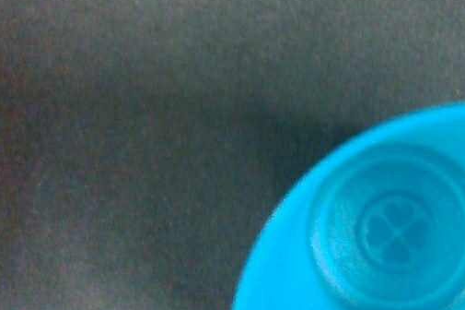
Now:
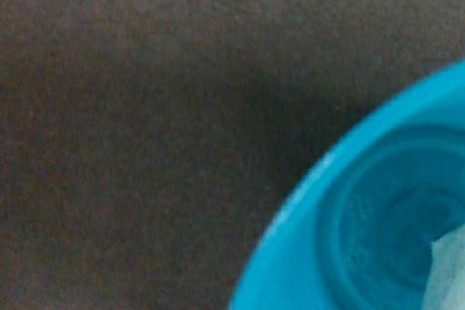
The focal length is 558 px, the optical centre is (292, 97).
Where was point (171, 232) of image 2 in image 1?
[192, 228]
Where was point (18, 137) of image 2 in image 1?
[72, 152]
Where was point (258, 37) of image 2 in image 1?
[262, 73]
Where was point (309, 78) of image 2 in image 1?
[303, 106]
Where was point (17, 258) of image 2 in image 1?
[69, 249]
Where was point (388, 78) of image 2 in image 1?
[364, 107]
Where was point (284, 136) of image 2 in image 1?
[283, 151]
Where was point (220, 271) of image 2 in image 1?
[231, 259]
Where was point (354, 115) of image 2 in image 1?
[337, 136]
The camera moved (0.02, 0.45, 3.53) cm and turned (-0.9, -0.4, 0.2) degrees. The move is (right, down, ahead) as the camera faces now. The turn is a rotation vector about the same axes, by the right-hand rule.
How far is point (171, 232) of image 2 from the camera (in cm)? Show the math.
In image 1: (192, 228)
Lens distortion: small
With the camera's turn undone = (192, 228) rotated by (0.9, 0.4, -0.2) degrees = (197, 219)
Parallax in x = 197 − 171 = 26 px
Pixels from centre = 197 − 292 = -95 px
Depth = (focal length × move right − pixels from centre × move ahead) / parallax = (558 × 0.02 − (-95) × 3.53) / 26 = (11.16 − (-335.35)) / 26 = 346.51 / 26 = 13.3 cm
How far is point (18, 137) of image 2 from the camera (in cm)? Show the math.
In image 1: (72, 152)
Lens distortion: small
With the camera's turn undone = (72, 152) rotated by (0.9, 0.4, -0.2) degrees = (77, 144)
Parallax in x = 77 − 18 = 59 px
Pixels from centre = 77 − 292 = -215 px
Depth = (focal length × move right − pixels from centre × move ahead) / parallax = (558 × 0.02 − (-215) × 3.53) / 59 = (11.16 − (-758.95)) / 59 = 770.11 / 59 = 13.1 cm
